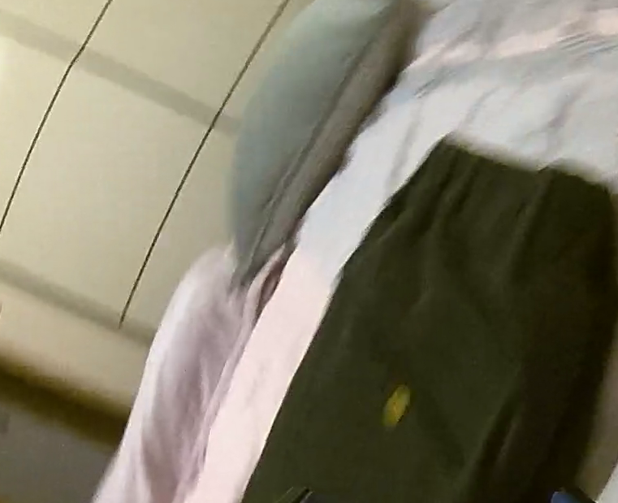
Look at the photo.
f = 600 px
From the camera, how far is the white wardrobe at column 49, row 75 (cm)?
185.4 centimetres
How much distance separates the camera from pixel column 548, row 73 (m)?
0.328 metres
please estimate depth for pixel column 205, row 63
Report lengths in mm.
1900 millimetres
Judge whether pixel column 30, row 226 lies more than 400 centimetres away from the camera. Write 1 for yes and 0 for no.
0
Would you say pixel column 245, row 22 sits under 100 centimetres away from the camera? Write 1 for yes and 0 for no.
0
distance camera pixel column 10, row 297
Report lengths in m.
1.974 metres
